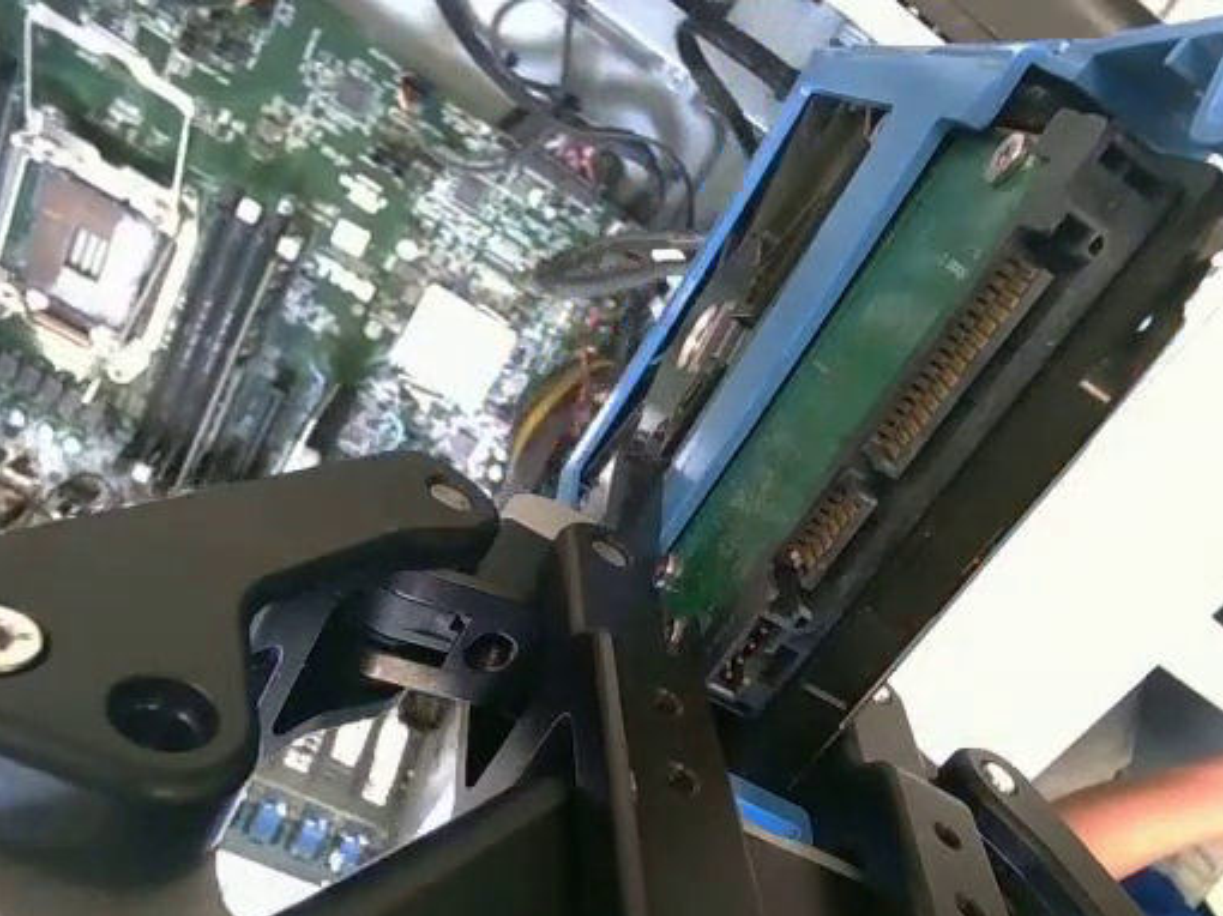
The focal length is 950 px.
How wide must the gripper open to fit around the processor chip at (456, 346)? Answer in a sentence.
The span of the processor chip at (456, 346) from edge to edge is 4.8 cm.
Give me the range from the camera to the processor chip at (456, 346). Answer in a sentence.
The distance from the camera to the processor chip at (456, 346) is 45.5 cm.
